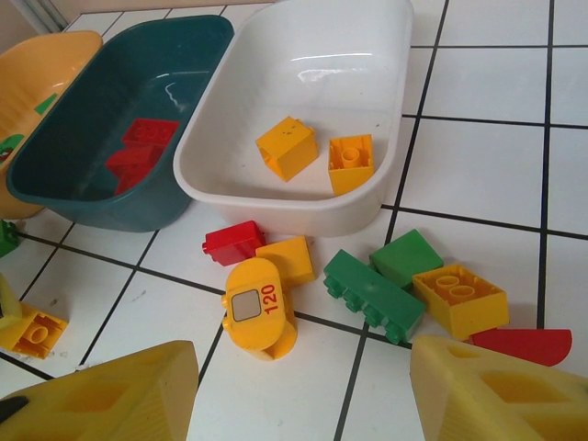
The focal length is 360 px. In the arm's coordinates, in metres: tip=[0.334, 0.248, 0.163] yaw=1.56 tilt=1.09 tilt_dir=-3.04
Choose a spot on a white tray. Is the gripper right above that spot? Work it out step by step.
White tray: pixel (322, 63)
Where the gripper would land: (360, 425)
Error right in the image ≈ 0.002 m
Error up in the image ≈ 0.337 m
Image right, in the arm's axes = (cos(yaw), sin(yaw)) = (cos(1.56), sin(1.56)) = (0.011, 1.000)
Image up, in the arm's axes = (-sin(yaw), cos(yaw)) = (-1.000, 0.011)
Move = error right × image right + error up × image up = 0.002 × (0.011, 1.000) + 0.337 × (-1.000, 0.011) = (-0.337, 0.006) m
Goal = tip + move = (0.334, 0.248) + (-0.337, 0.006) = (-0.003, 0.254) m
Distance to move = √((-0.337)² + 0.006²) = 0.337 m
Lined up (within 0.02 m)? 0.337 ≥ 0.02, so no
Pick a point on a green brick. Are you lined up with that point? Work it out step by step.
Green brick: pixel (389, 307)
Where the gripper would land: (360, 425)
Error right in the image ≈ 0.027 m
Error up in the image ≈ 0.057 m
Image right, in the arm's axes = (cos(yaw), sin(yaw)) = (cos(1.56), sin(1.56)) = (0.011, 1.000)
Image up, in the arm's axes = (-sin(yaw), cos(yaw)) = (-1.000, 0.011)
Move = error right × image right + error up × image up = 0.027 × (0.011, 1.000) + 0.057 × (-1.000, 0.011) = (-0.057, 0.028) m
Goal = tip + move = (0.334, 0.248) + (-0.057, 0.028) = (0.277, 0.276) m
Distance to move = √((-0.057)² + 0.028²) = 0.064 m
Lined up (within 0.02 m)? 0.064 ≥ 0.02, so no
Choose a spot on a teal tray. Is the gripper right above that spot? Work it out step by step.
Teal tray: pixel (152, 73)
Where the gripper would land: (360, 425)
Error right in the image ≈ -0.201 m
Error up in the image ≈ 0.379 m
Image right, in the arm's axes = (cos(yaw), sin(yaw)) = (cos(1.56), sin(1.56)) = (0.011, 1.000)
Image up, in the arm's axes = (-sin(yaw), cos(yaw)) = (-1.000, 0.011)
Move = error right × image right + error up × image up = -0.201 × (0.011, 1.000) + 0.379 × (-1.000, 0.011) = (-0.381, -0.197) m
Goal = tip + move = (0.334, 0.248) + (-0.381, -0.197) = (-0.047, 0.051) m
Distance to move = √((-0.381)² + (-0.197)²) = 0.429 m
Lined up (within 0.02 m)? 0.429 ≥ 0.02, so no
